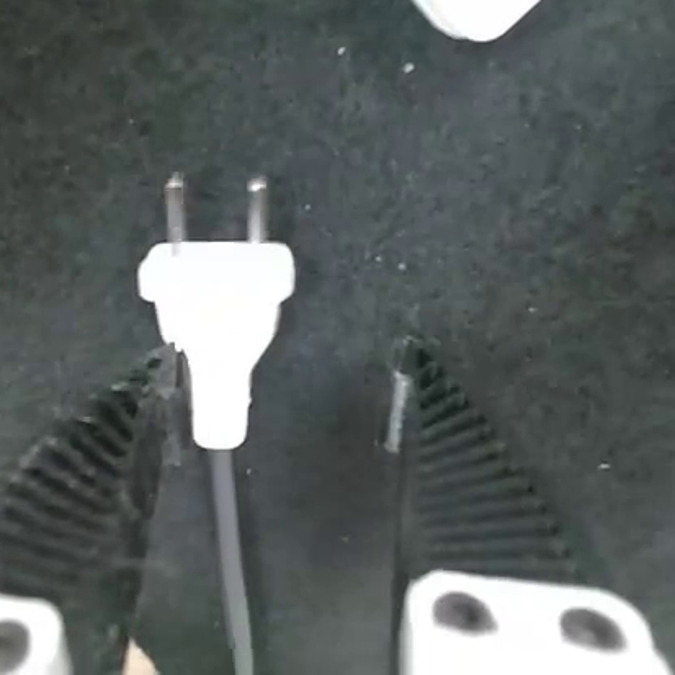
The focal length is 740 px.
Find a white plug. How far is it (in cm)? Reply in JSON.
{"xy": [218, 295], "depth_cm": 11.5}
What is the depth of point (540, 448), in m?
0.144
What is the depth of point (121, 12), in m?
0.112
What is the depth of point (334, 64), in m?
0.116
